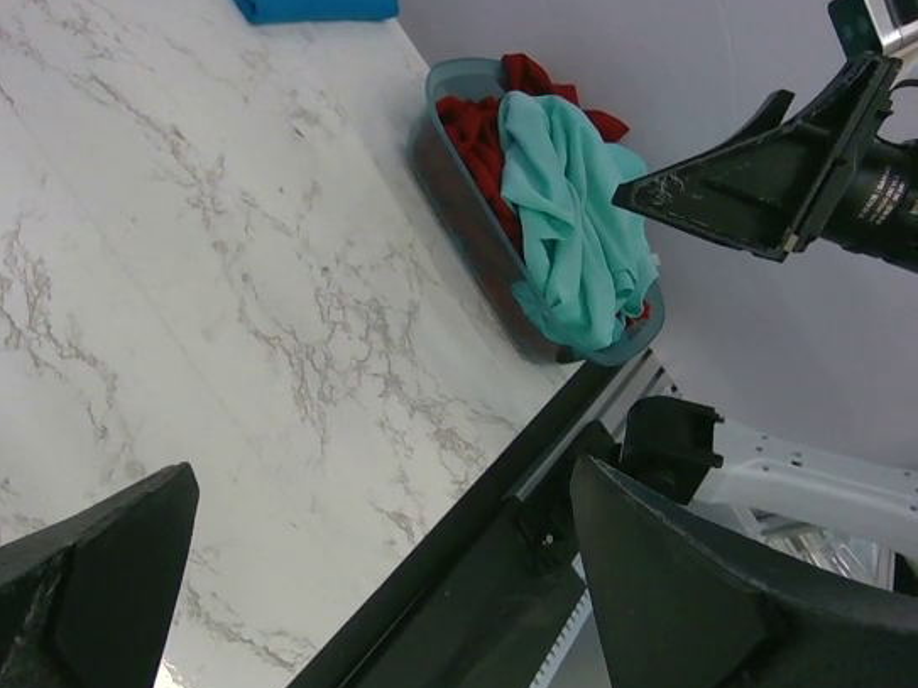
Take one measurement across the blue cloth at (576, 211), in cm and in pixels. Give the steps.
Physical span ≈ 25.6 cm
Opposite edges: (564, 100), (593, 349)
Apparent span = √((593 - 564)² + (349 - 100)²) = 251 px
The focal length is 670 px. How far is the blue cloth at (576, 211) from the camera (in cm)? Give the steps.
Depth = focal length · physical span / apparent span = 670 · 25.6 / 251 = 68.3 cm
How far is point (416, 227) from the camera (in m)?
0.680
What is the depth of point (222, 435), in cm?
46.0
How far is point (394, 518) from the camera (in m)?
0.524
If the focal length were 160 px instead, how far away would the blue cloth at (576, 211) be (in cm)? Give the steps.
Depth = focal length · physical span / apparent span = 160 · 25.6 / 251 = 16.3 cm
